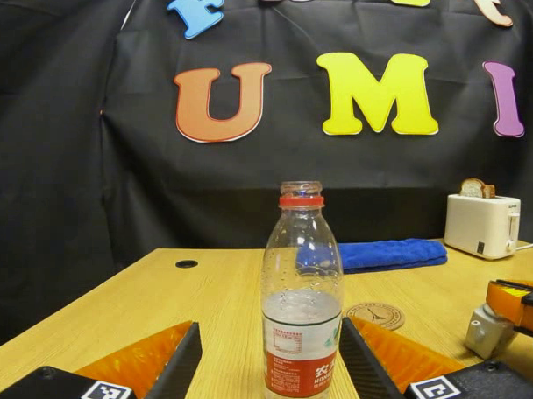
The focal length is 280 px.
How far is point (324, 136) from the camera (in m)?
0.717
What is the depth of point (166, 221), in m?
0.798
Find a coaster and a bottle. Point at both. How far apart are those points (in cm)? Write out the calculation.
Coaster: at (377, 312), depth ≈ 34.4 cm
Bottle: at (303, 286), depth ≈ 15.9 cm
Offset across the image ≈ 16.9 cm
Depth offset = 34.4 − 15.9 = 18.5 cm
Straight-line distance = √(offset across the image² + depth offset²) = √(16.9² + 18.5²) = 25.1 cm
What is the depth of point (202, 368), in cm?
24.0
